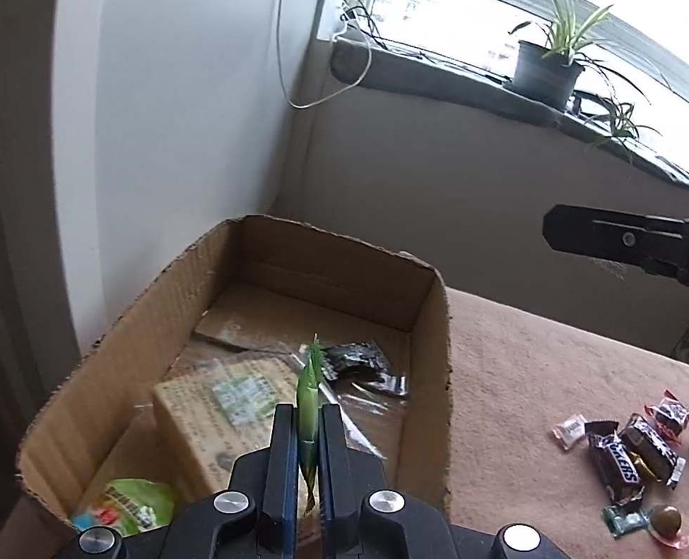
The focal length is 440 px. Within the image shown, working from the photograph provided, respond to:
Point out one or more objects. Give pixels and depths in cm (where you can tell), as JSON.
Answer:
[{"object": "thin green candy wrapper", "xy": [312, 380], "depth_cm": 12.4}, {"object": "tan biscuit pack", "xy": [210, 422], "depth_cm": 19.3}, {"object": "green packet", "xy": [132, 503], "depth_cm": 15.8}, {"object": "dark wrapper", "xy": [358, 362], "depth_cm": 28.9}, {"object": "brown blanket", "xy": [528, 401], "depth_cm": 32.1}, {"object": "open cardboard box", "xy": [429, 330]}]

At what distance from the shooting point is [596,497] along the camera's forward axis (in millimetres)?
251

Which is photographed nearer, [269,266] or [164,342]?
[164,342]

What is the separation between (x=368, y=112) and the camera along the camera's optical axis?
751 mm

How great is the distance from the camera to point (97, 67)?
0.549 ft

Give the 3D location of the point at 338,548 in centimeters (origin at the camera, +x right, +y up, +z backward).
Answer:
(0.0, -4.9, -6.8)

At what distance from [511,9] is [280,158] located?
1.137m

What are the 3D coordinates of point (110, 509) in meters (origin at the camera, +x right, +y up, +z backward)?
(-0.100, -0.100, -0.150)

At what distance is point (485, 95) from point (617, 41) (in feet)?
3.480

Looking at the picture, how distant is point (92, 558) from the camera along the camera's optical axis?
0.175 ft

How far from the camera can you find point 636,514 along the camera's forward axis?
0.235 metres

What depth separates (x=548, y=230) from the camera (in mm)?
159

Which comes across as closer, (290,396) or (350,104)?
(290,396)

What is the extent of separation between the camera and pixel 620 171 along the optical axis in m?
0.739

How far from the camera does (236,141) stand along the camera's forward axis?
454 mm

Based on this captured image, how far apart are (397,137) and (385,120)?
3.8 cm

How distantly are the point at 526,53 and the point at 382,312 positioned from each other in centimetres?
70.9

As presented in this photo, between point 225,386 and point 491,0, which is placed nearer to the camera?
point 225,386
